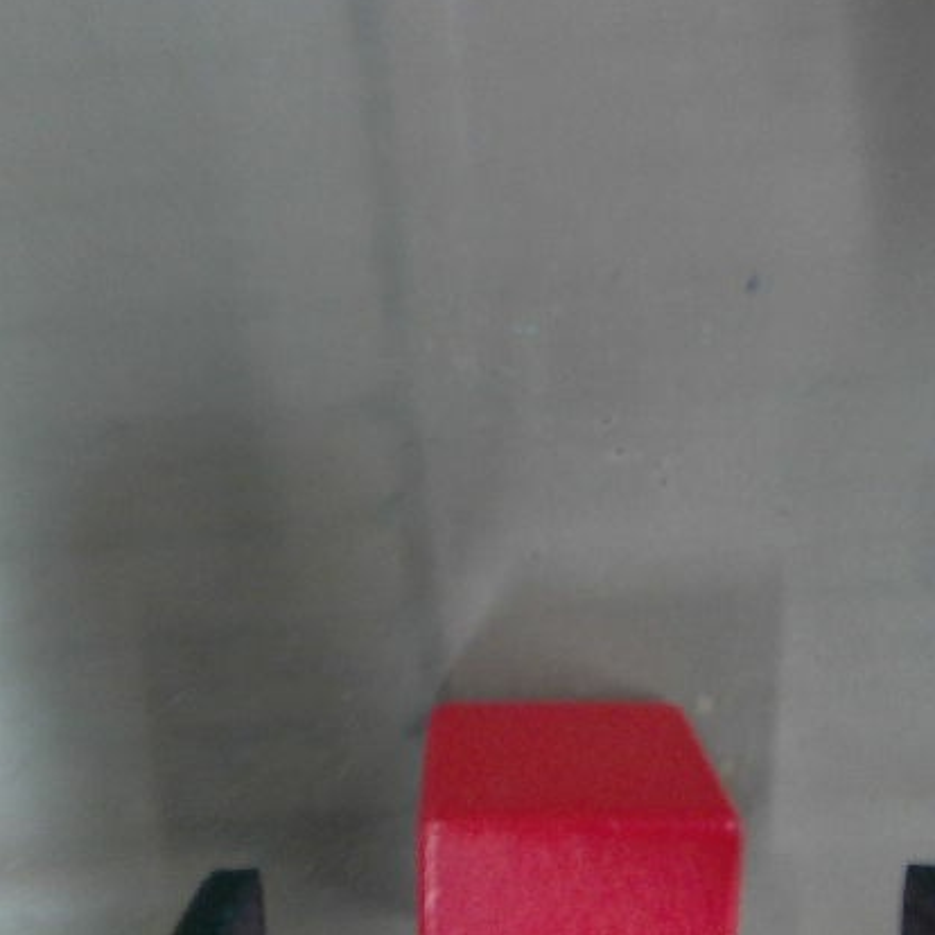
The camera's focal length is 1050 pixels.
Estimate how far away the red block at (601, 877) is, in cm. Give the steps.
Real size ≈ 4.8 cm
Edges: (421, 877), (739, 877)
Size in the image = 739 - 421 = 318 px
Depth = focal length * real size / size in the image = 1050 * 4.8 / 318 = 15.8 cm
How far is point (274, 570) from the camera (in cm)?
19.4
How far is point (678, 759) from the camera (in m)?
0.174
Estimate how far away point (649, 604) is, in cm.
19.8
